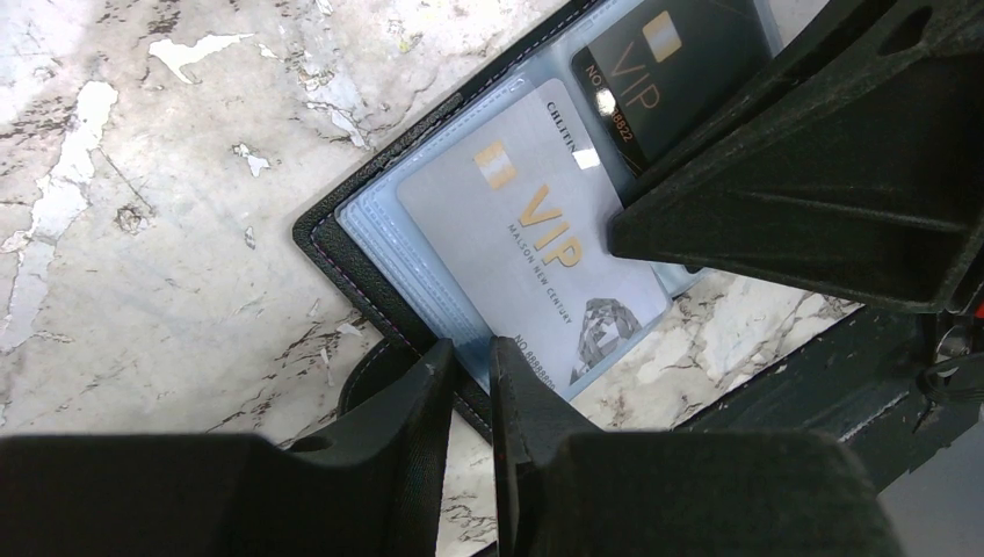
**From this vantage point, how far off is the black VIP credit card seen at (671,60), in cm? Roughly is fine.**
Approximately 15 cm

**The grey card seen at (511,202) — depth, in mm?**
Approximately 141 mm

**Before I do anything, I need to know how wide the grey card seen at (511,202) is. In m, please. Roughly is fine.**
Approximately 0.05 m

